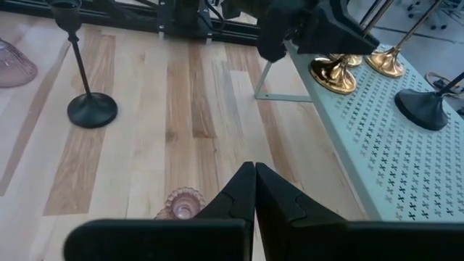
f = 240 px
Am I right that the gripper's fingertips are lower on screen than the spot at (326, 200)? no
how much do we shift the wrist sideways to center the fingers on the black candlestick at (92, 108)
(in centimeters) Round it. left 22 cm
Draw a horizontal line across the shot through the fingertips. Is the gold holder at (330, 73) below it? no
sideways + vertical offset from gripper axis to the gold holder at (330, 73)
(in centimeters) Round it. right 11 cm, then up 2 cm
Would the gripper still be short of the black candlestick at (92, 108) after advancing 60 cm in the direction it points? no
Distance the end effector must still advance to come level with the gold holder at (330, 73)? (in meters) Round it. roughly 0.21 m
